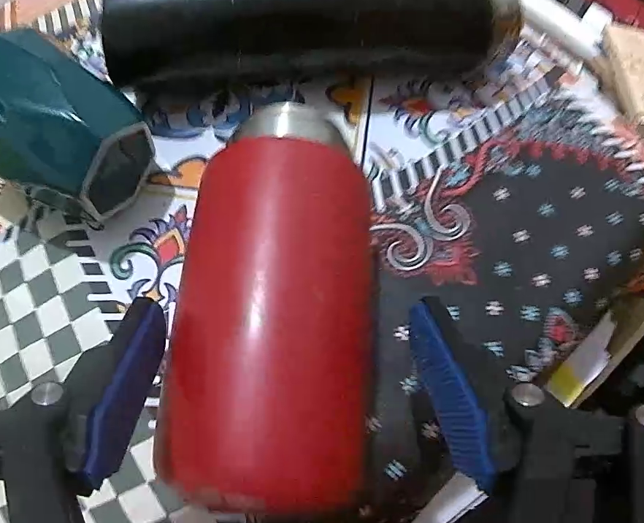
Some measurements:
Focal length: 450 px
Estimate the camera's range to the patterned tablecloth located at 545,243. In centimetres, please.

Somewhere near 18.7 cm.

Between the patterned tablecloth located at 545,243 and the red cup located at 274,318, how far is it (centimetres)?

Around 14.0 cm.

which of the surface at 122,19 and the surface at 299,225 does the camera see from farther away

It would be the surface at 122,19.

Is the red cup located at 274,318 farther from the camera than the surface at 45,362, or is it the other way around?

The surface at 45,362 is farther.

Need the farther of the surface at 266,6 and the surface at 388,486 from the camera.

I think the surface at 266,6.

